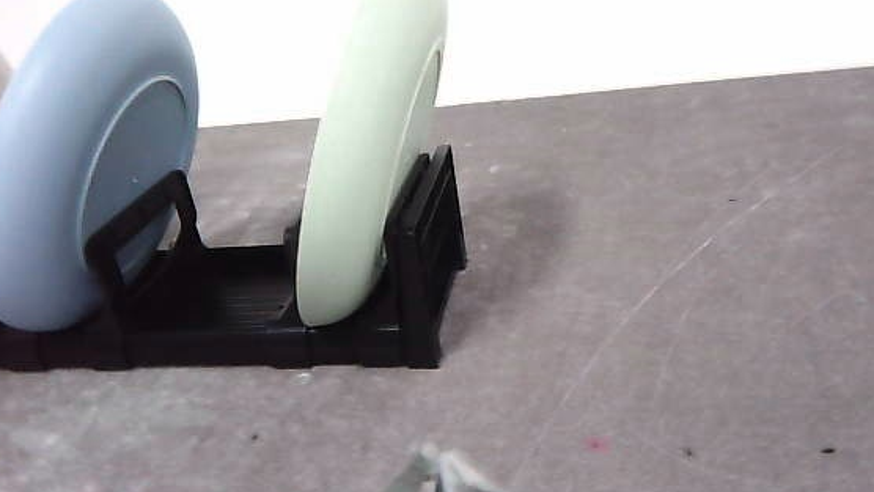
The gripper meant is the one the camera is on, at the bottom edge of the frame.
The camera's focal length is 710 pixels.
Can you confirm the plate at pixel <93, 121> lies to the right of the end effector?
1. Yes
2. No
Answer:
2
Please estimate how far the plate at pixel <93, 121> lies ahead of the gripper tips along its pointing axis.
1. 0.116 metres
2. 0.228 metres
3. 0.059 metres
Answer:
2
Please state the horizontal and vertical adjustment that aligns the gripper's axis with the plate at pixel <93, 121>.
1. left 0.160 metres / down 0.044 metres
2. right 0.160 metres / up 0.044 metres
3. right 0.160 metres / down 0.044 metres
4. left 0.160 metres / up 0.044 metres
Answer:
4
